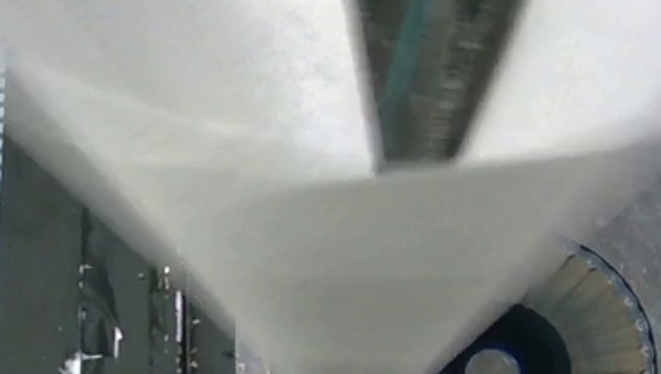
which is nearer, the spot at pixel x=559, y=309 or the spot at pixel x=112, y=345
Tell me briefly. -> The spot at pixel x=559, y=309 sits closer.
Depth to the spot at pixel x=77, y=373, please. Report lengths in inches. Tell me briefly. -> Somewhere near 18.4 inches.
How far does the camera sit from the spot at pixel x=41, y=252, in inches? Tell me briefly. -> Depth: 19.4 inches.
What is the depth value of the spot at pixel x=123, y=320, in inches? Tell me briefly. -> 18.8 inches, roughly.
